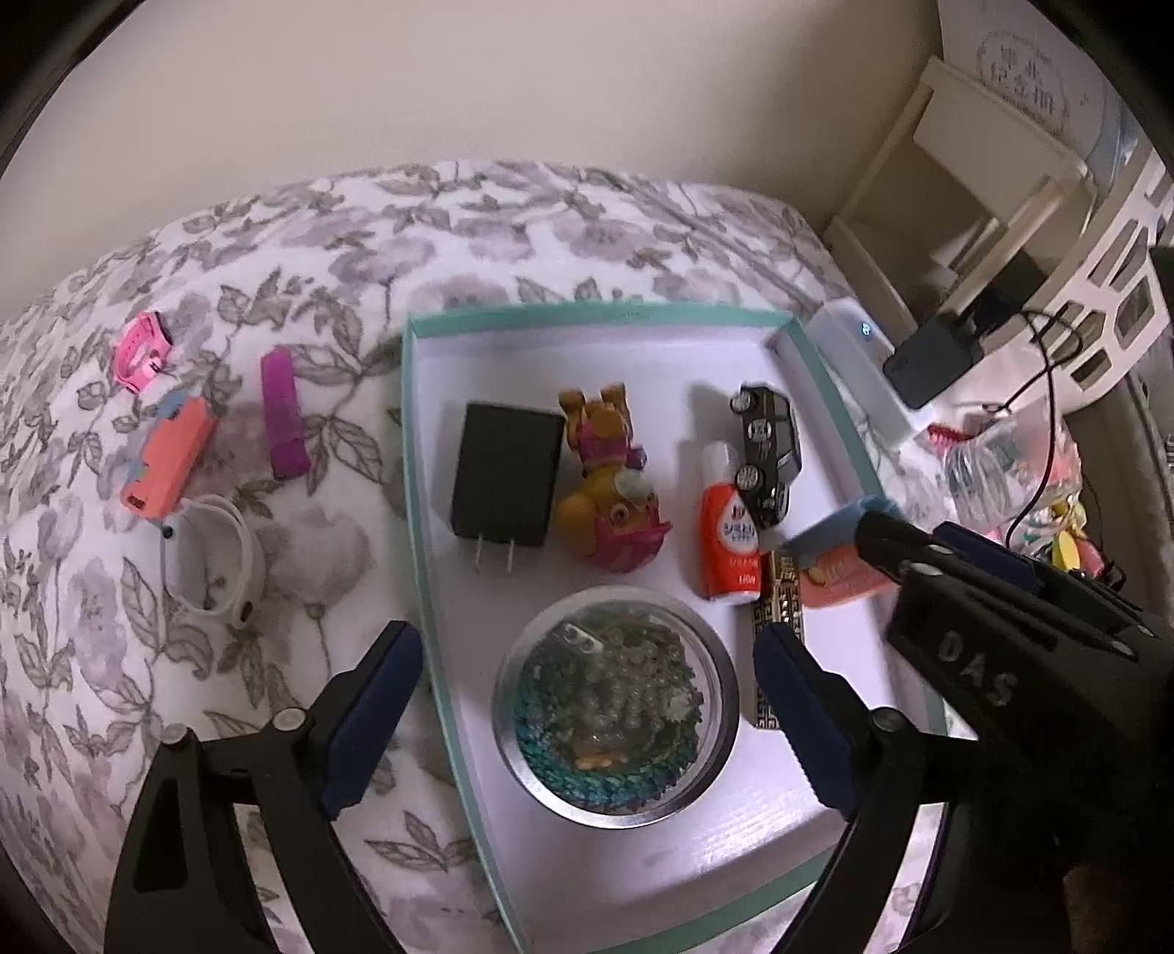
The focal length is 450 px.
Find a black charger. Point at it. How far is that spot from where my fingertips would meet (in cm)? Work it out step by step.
Where the fingertips would meet: pixel (584, 622), depth ≈ 13.1 cm
Black charger: pixel (503, 478), depth ≈ 17.1 cm
Ahead = object depth − fingertip depth = 17.1 − 13.1 = 4.0 cm
Right of the fingertips ≈ -3.1 cm
Down from the fingertips ≈ -4.5 cm
Distance = √(ahead² + right² + down²) = √(4.0² + (-3.1)² + (-4.5)²) = 6.8 cm
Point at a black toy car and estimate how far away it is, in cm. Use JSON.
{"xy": [766, 456], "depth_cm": 19.4}
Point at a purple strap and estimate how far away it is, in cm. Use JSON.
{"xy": [283, 415], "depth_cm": 18.4}
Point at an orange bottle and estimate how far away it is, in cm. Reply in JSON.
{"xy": [726, 551], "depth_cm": 18.5}
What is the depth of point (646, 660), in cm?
11.9
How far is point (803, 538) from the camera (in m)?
0.191
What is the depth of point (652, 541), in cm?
16.6
